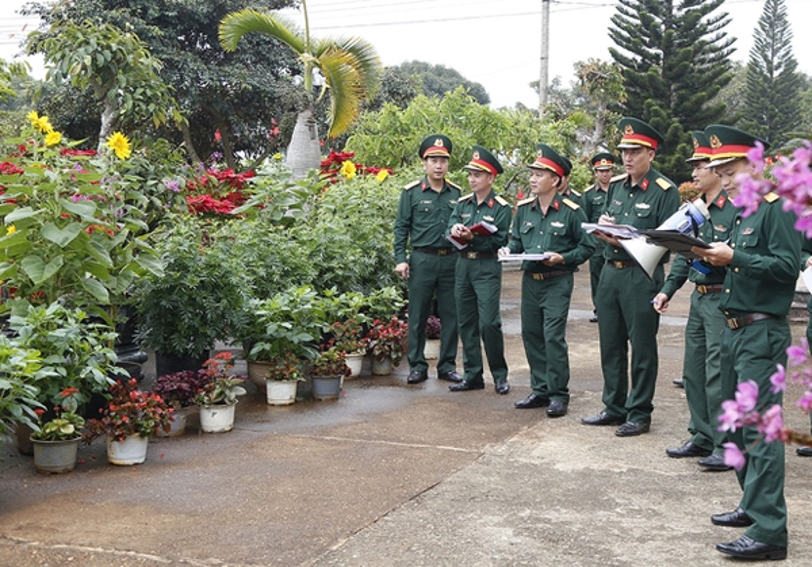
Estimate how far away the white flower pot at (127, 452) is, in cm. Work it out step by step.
Endpoints: (106, 450), (147, 450)
Physical size: about 22.3 cm
Apparent size = 147 - 106 = 41 px
Focal length: about 990 px
Distance = focal length * physical size / apparent size = 990 * 22.3 / 41 = 538.5 cm
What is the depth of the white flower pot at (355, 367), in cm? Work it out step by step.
Endpoints: (353, 352), (353, 378)
Physical size: about 21.0 cm
Apparent size = 378 - 352 = 26 px
Distance = focal length * physical size / apparent size = 990 * 21.0 / 26 = 799.6 cm
